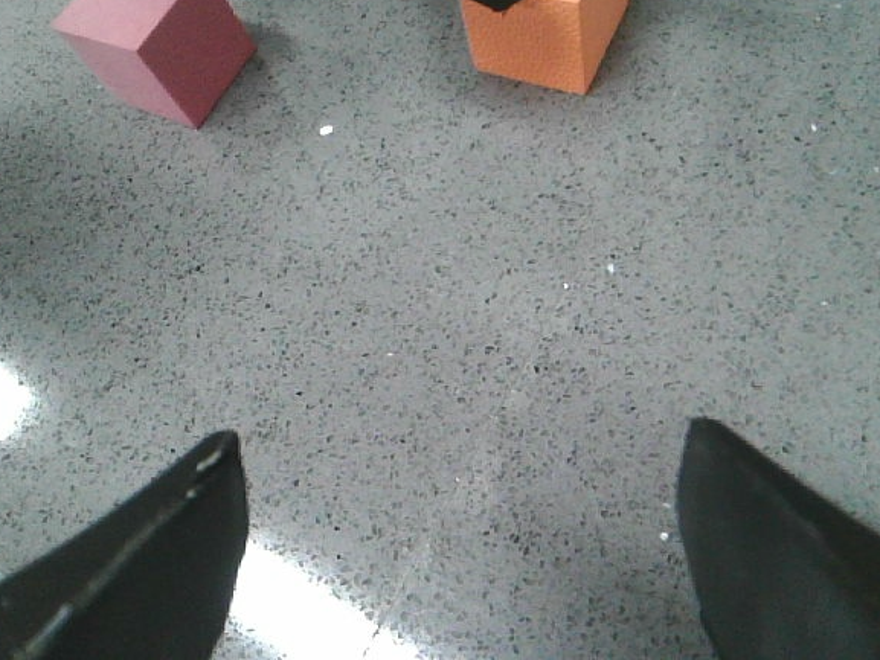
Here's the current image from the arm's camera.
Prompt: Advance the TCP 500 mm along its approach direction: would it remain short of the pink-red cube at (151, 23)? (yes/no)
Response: No.

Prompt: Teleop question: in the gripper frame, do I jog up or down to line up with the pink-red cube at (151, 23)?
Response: Up.

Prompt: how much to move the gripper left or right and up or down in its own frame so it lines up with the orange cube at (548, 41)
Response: 35 mm right / 50 mm up.

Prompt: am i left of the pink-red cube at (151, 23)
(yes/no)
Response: No.

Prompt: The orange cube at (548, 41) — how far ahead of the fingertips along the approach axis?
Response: Roughly 264 mm.

